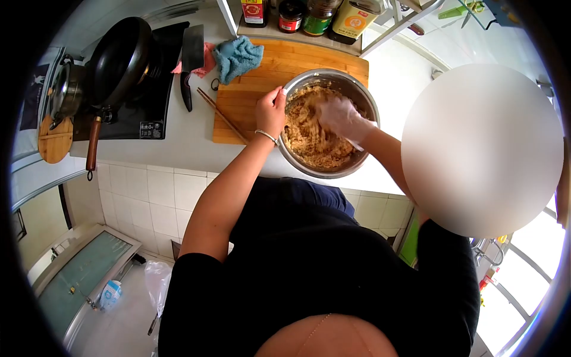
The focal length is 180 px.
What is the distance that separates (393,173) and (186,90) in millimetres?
573

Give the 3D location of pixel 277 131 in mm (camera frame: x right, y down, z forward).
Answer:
(-27, -99, 340)

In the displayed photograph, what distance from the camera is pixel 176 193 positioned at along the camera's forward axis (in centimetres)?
123.0

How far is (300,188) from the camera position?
40.3cm

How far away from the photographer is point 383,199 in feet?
4.617

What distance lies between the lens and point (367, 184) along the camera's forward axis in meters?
0.639

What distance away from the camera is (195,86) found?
43.3cm

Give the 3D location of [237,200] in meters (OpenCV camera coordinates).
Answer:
(-0.094, 0.030, 0.310)

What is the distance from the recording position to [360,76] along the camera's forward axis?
451 mm

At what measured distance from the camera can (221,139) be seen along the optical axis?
0.470 meters

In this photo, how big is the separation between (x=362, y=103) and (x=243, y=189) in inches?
13.77

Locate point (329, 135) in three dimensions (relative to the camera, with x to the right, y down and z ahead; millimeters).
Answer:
(105, -129, 475)

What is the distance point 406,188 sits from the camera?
11.69 inches

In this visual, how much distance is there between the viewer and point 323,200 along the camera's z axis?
387 mm
